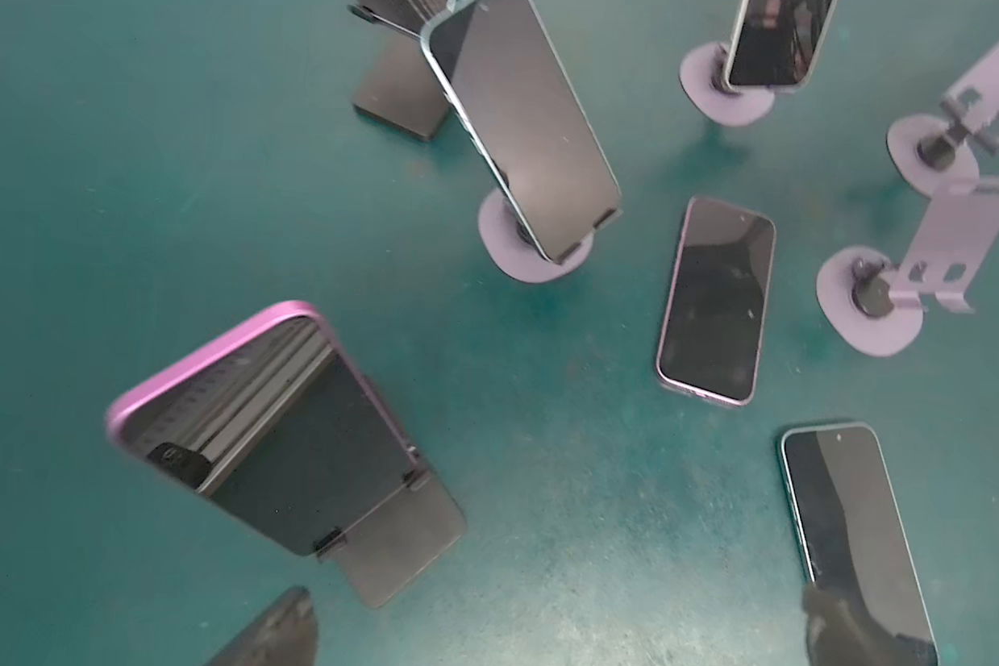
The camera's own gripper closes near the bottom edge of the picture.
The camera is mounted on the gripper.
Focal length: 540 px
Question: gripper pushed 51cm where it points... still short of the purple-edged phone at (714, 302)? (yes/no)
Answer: no

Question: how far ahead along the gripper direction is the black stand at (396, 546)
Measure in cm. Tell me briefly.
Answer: The black stand: 16.9cm.

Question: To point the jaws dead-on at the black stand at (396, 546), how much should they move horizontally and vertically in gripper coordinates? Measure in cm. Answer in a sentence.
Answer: In the tool frame, pointing the fingers straight at the black stand at (396, 546) calls for a shift of 9.3cm to the left and 17.0cm down.

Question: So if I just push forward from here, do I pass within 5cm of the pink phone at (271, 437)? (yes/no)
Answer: no

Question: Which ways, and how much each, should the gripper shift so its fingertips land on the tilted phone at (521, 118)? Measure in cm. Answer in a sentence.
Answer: 1.7cm to the left, 4.1cm up and 27.3cm forward to get there.

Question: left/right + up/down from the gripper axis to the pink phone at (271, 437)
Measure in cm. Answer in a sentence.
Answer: In gripper coordinates, pointing the fingers straight at the pink phone at (271, 437) calls for a shift of 11.1cm to the left and 4.8cm down.

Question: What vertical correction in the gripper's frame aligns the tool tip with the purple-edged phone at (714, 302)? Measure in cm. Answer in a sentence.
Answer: The TCP, moving up or down in gripper coordinates to center on the purple-edged phone at (714, 302), needs to go 8.5cm down.

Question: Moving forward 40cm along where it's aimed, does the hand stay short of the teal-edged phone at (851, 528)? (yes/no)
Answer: no

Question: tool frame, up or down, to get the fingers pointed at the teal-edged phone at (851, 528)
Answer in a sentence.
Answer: In the tool frame, the vertical direction toward the teal-edged phone at (851, 528) is down.

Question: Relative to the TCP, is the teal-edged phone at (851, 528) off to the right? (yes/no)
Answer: yes

